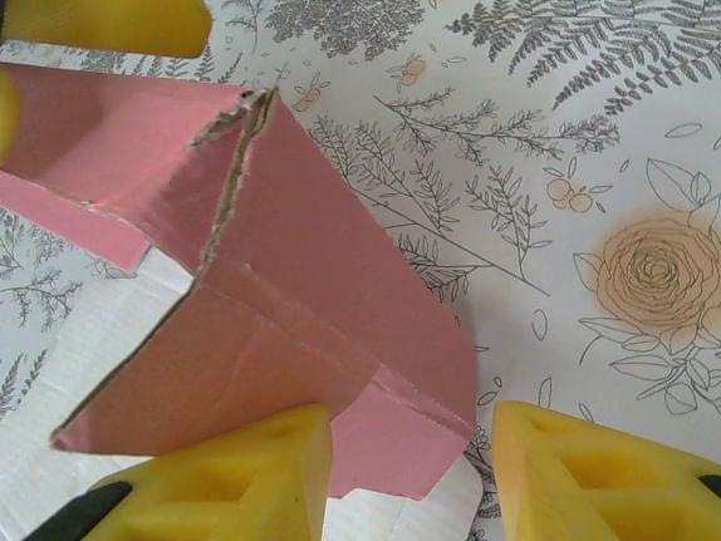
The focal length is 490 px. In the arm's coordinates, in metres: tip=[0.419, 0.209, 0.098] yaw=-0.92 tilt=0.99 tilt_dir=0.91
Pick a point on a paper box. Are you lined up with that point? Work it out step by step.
Paper box: at (305, 309)
Spot straight below the gripper: (501, 457)
Error right in the picture ≈ -0.005 m
Error up in the picture ≈ 0.014 m
Picture right, in the arm's axes = (cos(yaw), sin(yaw)) = (cos(-0.92), sin(-0.92)) = (0.606, -0.796)
Picture up, in the arm's axes = (-sin(yaw), cos(yaw)) = (0.796, 0.606)
Move = error right × picture right + error up × picture up = -0.005 × (0.606, -0.796) + 0.014 × (0.796, 0.606) = (0.008, 0.012) m
Target = tip + move = (0.419, 0.209) + (0.008, 0.012) = (0.427, 0.221) m
Length of the move = √(0.008² + 0.012²) = 0.014 m
Lined up (within 0.02 m)? 0.014 < 0.02, so yes
